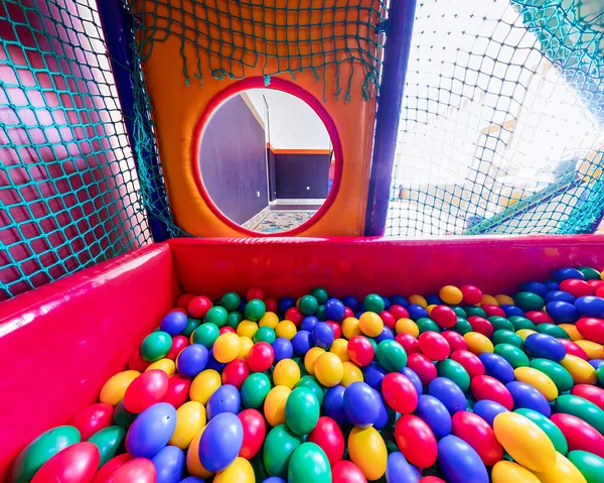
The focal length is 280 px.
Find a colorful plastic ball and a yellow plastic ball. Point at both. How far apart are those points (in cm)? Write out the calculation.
Colorful plastic ball: pixel (220, 442), depth ~ 31.1 cm
Yellow plastic ball: pixel (524, 441), depth ~ 31.7 cm
Difference in the image plane ~ 34.5 cm
Depth difference = 31.7 - 31.1 = 0.6 cm
Straight-line distance = sqrt(difference in the image plane**2 + depth difference**2) = sqrt(34.5**2 + 0.6**2) = 34.5 cm
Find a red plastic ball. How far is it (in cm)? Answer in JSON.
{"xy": [478, 436], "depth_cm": 35.2}
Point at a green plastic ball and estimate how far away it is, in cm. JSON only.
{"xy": [279, 450], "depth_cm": 34.1}
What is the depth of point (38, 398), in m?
0.345
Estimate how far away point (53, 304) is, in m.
0.365
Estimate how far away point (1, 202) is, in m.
0.382
